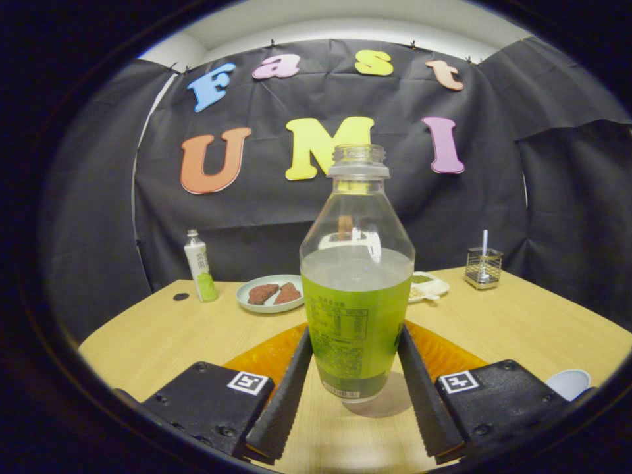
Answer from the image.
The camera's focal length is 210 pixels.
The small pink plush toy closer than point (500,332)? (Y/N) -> No small pink plush toy in view.
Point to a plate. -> (271,308)
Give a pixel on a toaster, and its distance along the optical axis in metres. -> No toaster in view.
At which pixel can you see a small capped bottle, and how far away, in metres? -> (200,266), 0.482 m
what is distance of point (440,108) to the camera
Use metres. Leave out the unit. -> 0.628
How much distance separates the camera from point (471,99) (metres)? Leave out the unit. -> 0.569
